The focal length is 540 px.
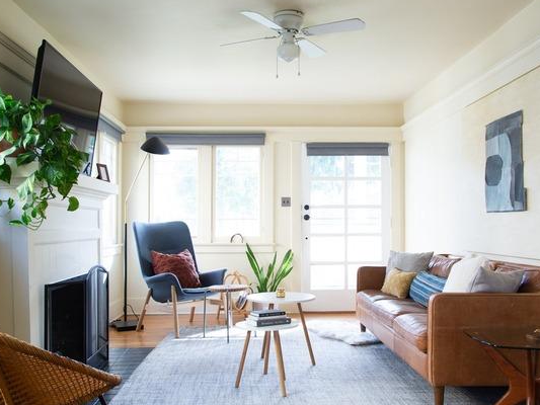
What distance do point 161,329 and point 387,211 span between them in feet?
8.96

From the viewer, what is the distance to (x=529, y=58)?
10.8 ft

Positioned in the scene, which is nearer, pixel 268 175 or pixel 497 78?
pixel 497 78

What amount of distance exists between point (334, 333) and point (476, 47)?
2.60 meters

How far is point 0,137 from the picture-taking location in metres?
2.60

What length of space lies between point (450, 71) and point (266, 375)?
2.99 m

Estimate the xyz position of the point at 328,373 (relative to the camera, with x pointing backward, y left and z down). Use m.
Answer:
(-3.49, -0.38, 1.10)

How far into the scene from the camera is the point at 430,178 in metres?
5.14

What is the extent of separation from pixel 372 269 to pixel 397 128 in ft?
6.52

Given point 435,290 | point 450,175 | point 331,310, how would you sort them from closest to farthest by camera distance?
point 435,290 → point 450,175 → point 331,310

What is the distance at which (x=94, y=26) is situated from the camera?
3.79m

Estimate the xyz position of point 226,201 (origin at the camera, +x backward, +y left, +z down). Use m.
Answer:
(-6.09, 0.48, 0.00)

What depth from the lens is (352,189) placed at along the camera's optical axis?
6074 millimetres

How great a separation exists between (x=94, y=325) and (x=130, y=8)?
206 centimetres

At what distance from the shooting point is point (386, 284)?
437 cm

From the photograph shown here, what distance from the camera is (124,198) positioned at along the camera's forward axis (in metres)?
6.02

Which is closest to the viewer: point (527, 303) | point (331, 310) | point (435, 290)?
point (527, 303)

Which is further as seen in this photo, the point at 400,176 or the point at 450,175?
the point at 400,176

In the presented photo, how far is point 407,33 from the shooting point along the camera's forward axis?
3.83 meters

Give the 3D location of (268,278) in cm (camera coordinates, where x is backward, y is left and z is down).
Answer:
(-585, 1, 83)

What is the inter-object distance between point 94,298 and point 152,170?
253cm

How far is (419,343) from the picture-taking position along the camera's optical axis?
2858 millimetres

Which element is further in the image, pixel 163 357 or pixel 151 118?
pixel 151 118
